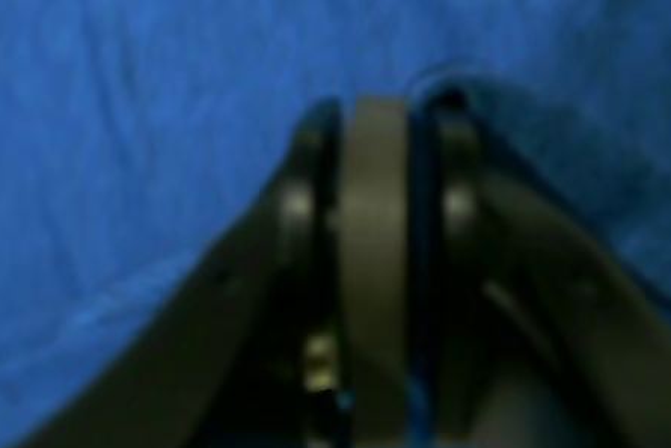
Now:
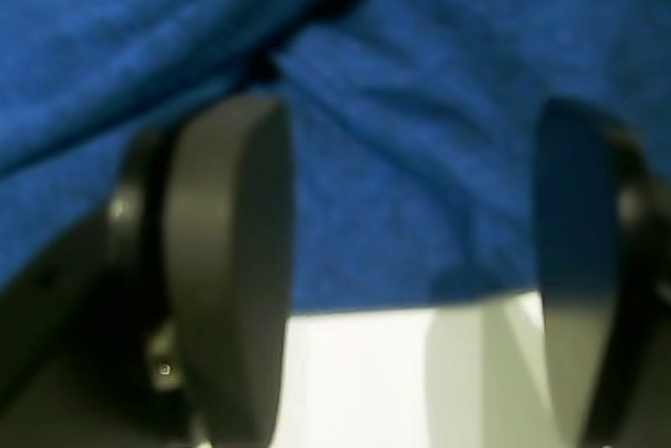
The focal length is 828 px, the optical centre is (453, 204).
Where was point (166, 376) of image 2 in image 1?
on the gripper
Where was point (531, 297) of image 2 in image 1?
out of view
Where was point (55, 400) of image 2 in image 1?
on the gripper
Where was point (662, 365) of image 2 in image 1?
on the gripper
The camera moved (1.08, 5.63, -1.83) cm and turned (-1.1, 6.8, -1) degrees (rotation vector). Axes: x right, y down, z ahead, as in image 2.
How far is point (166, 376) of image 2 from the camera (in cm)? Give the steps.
Same point in image 1: it moves with the camera, so can't triangulate
Depth by eye ≈ 8.7 cm
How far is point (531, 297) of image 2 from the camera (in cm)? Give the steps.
Same point in image 1: out of view, so can't triangulate
Depth by eye ≈ 15.5 cm
